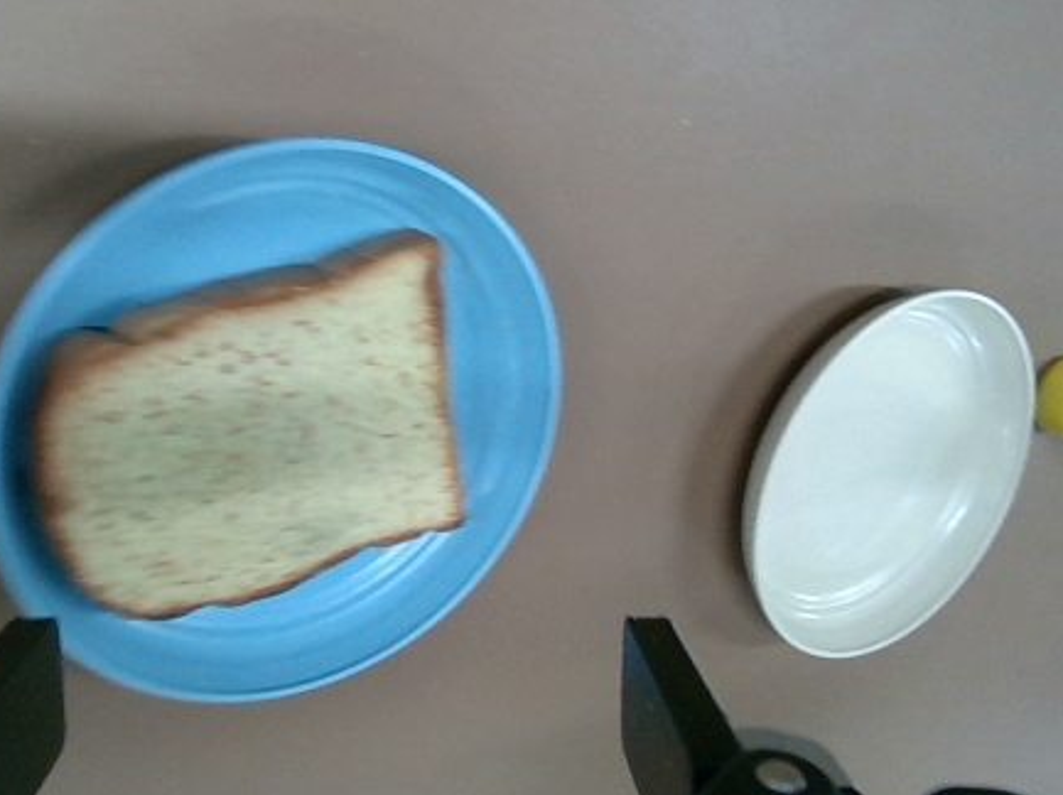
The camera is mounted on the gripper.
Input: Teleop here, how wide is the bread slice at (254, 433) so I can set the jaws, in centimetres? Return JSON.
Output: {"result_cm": 14.1}
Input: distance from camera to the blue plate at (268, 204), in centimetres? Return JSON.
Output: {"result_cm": 31.0}
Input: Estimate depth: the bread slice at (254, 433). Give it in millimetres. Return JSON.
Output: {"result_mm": 311}
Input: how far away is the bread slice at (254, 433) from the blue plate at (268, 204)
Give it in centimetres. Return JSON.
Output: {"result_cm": 7.5}
